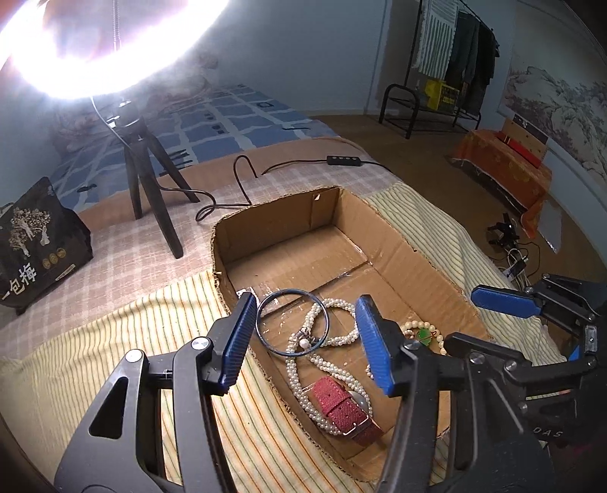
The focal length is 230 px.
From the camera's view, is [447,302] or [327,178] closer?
[447,302]

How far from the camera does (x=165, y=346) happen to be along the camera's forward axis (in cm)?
18.7

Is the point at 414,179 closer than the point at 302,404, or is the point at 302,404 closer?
the point at 302,404

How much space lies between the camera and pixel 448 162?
1.366 meters

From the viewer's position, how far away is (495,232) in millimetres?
883

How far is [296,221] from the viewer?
0.922ft

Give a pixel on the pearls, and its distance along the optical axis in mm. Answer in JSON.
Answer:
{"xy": [333, 334], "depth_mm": 212}

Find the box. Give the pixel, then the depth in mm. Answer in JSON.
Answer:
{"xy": [424, 265], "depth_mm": 211}

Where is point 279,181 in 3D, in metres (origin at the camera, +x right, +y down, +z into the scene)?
(-0.042, -0.099, 0.388)

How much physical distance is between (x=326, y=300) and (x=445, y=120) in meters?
2.986

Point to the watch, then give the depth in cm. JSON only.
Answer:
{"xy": [345, 409], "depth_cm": 11.6}

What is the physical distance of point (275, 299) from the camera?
231mm

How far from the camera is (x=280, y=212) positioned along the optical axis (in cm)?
26.1

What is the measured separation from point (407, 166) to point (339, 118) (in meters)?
0.792

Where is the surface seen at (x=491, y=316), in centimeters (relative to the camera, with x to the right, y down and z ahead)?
(25.7, 10.6, 23.0)

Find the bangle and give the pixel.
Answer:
(291, 322)

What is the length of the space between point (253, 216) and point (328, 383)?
0.176 metres

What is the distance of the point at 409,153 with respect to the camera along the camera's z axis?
1356 mm

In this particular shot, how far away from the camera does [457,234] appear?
0.320 meters

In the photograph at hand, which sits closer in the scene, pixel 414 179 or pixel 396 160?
pixel 414 179

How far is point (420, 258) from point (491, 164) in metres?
1.474
